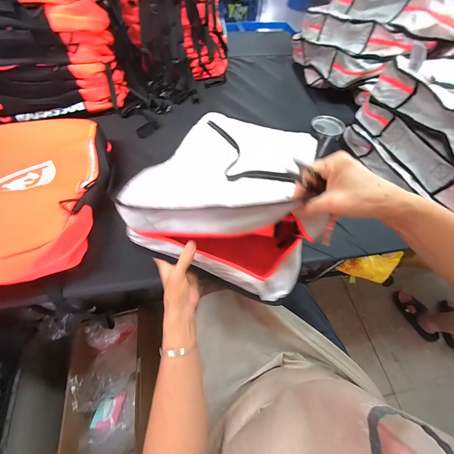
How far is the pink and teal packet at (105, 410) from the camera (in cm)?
75.5
